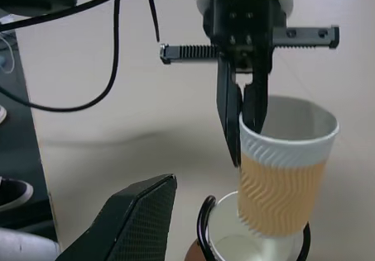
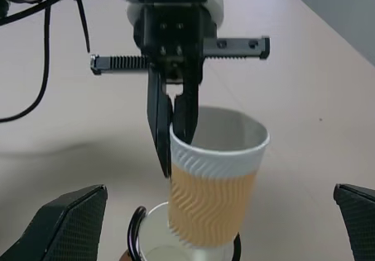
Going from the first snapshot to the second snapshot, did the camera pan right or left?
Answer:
right
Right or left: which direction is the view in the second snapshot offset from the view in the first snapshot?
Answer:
right
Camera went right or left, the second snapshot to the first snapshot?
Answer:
left
